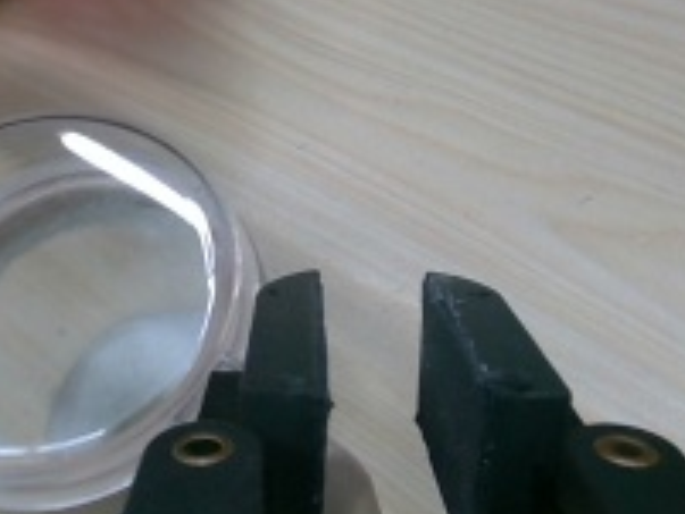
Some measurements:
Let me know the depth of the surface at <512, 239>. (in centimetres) 25.5
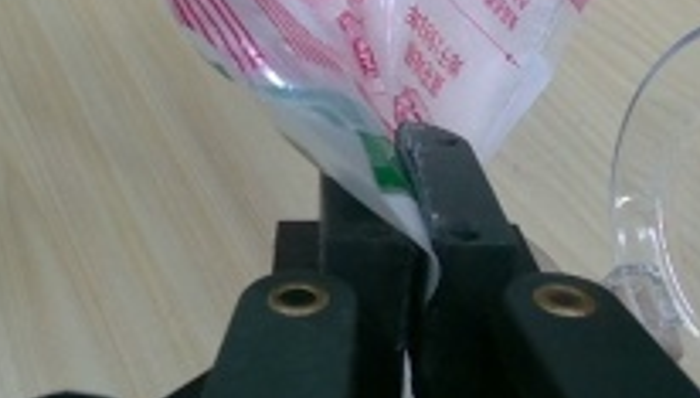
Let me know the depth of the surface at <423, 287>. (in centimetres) 8.4
